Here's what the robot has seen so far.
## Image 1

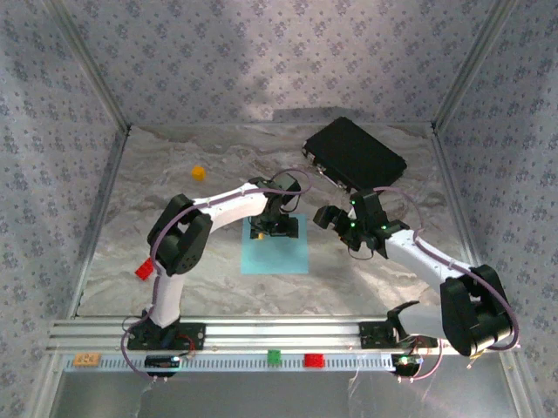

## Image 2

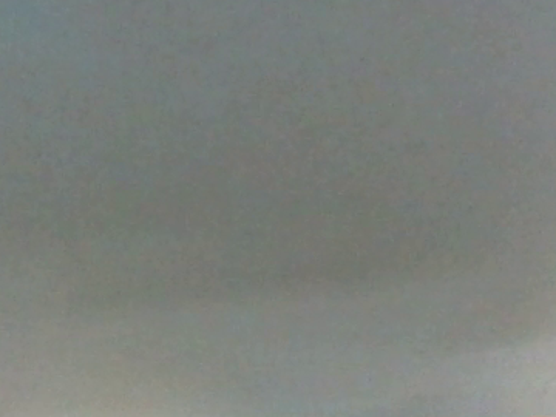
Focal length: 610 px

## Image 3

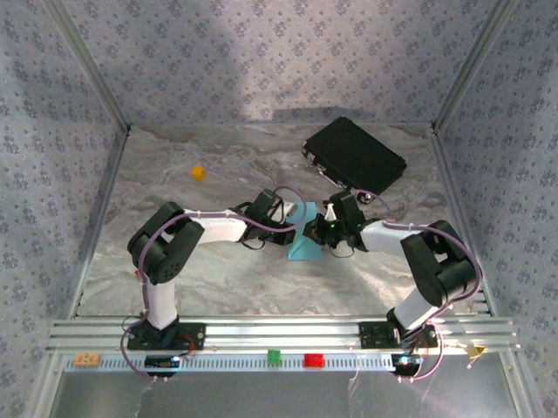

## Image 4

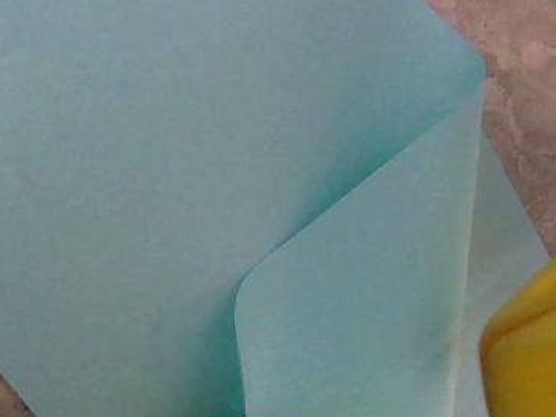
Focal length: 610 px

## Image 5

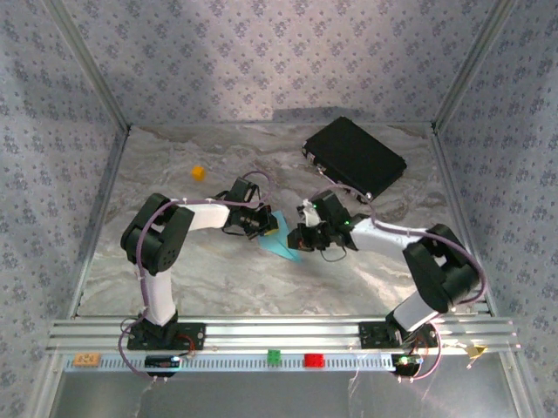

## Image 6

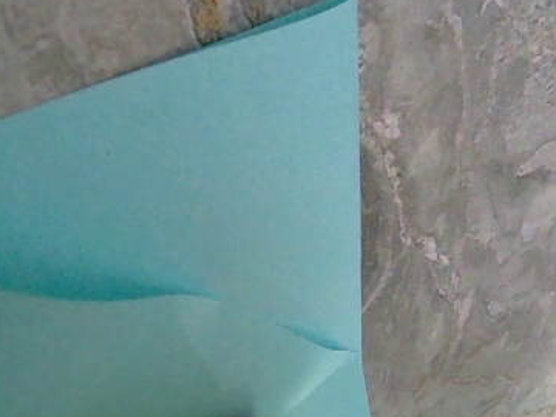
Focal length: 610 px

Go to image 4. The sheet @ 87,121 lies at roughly 8.6 cm from the camera.
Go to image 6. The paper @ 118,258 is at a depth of 6.4 cm.
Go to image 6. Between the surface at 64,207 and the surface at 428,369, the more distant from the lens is the surface at 428,369.
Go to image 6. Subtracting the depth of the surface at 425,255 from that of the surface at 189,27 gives -5.7 cm.
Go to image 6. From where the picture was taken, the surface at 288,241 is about 8.5 cm away.
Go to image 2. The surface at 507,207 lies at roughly 9.7 cm from the camera.
